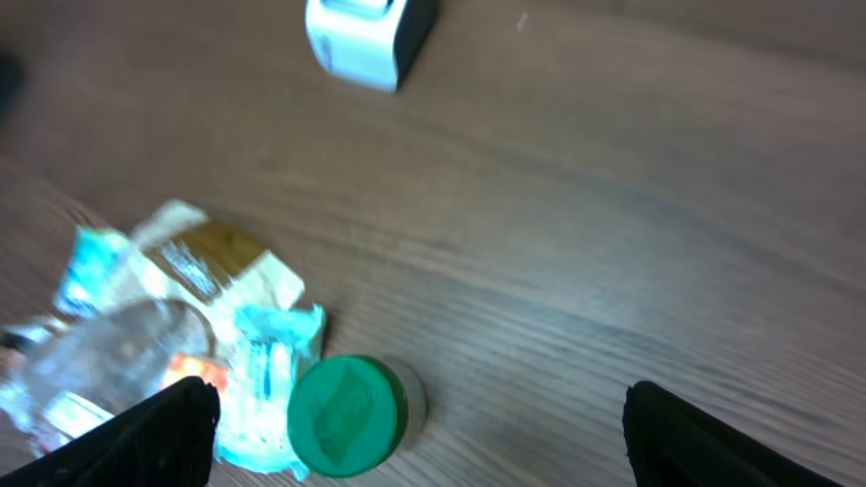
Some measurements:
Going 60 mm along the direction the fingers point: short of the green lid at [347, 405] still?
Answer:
yep
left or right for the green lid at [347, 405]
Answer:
left
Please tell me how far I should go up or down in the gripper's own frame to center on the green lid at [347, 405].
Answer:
down: 113 mm
